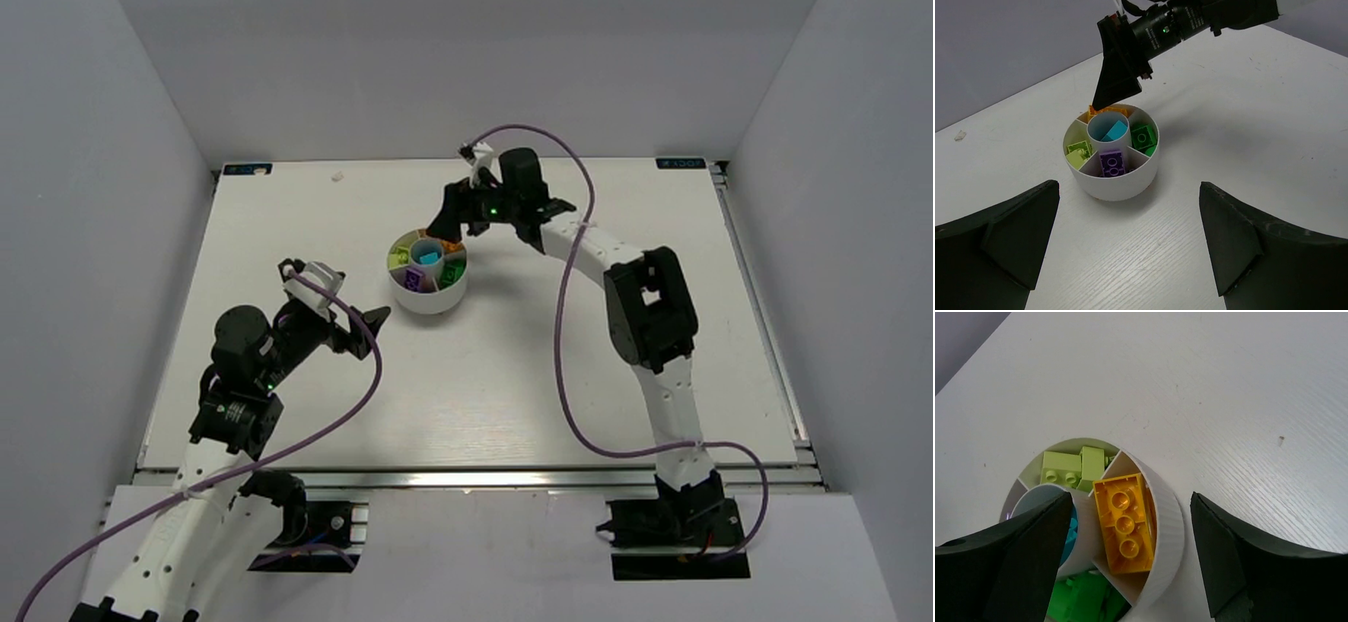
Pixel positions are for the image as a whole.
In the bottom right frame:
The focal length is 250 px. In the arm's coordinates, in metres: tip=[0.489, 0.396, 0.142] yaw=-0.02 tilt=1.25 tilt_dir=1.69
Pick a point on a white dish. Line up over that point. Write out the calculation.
White dish: at (1171, 520)
Where the gripper would land: (1144, 505)
Error right in the image ≈ 0.010 m
Error up in the image ≈ -0.006 m
Image right, in the arm's axes = (cos(yaw), sin(yaw)) = (cos(-0.02), sin(-0.02)) = (1.000, -0.020)
Image up, in the arm's axes = (-sin(yaw), cos(yaw)) = (0.020, 1.000)
Move = error right × image right + error up × image up = 0.010 × (1.000, -0.020) + (-0.006) × (0.020, 1.000) = (0.010, -0.006) m
Target = tip + move = (0.489, 0.396) + (0.010, -0.006) = (0.499, 0.390) m
Length of the move = √(0.010² + (-0.006)²) = 0.012 m
Lined up to begin with (within 0.02 m)? 0.012 < 0.02, so yes
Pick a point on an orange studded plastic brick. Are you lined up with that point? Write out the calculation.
Orange studded plastic brick: at (1124, 522)
Where the gripper would land: (1144, 505)
Error right in the image ≈ -0.014 m
Error up in the image ≈ -0.010 m
Image right, in the arm's axes = (cos(yaw), sin(yaw)) = (cos(-0.02), sin(-0.02)) = (1.000, -0.020)
Image up, in the arm's axes = (-sin(yaw), cos(yaw)) = (0.020, 1.000)
Move = error right × image right + error up × image up = -0.014 × (1.000, -0.020) + (-0.010) × (0.020, 1.000) = (-0.014, -0.010) m
Target = tip + move = (0.489, 0.396) + (-0.014, -0.010) = (0.475, 0.386) m
Length of the move = √((-0.014)² + (-0.010)²) = 0.017 m
Lined up (within 0.02 m)? 0.017 < 0.02, so yes
